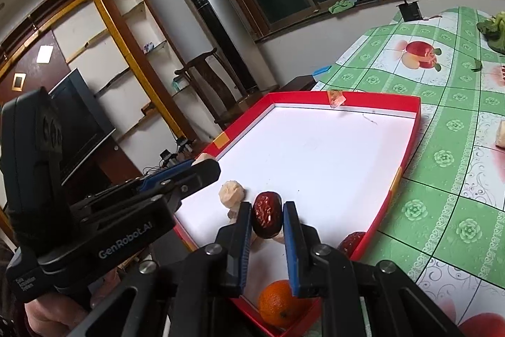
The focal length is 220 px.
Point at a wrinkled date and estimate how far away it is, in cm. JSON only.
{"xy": [266, 219], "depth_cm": 11.1}
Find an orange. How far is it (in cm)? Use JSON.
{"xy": [280, 302], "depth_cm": 10.5}
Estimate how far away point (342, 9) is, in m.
1.118
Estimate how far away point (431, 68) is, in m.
0.257
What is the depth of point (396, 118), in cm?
22.1
